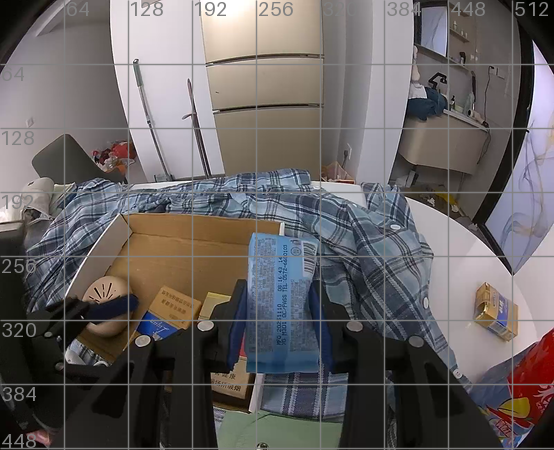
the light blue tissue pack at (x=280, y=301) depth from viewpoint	0.107 m
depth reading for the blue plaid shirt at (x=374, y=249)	0.191 m
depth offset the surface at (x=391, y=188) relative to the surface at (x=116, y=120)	-1.808 m
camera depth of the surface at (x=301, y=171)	0.366 m
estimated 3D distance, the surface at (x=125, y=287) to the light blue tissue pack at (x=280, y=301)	0.196 m
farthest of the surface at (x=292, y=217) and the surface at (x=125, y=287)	the surface at (x=292, y=217)
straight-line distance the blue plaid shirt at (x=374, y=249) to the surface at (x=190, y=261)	0.203 m
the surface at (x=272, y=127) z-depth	0.928 m
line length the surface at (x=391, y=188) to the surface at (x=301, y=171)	0.160 m
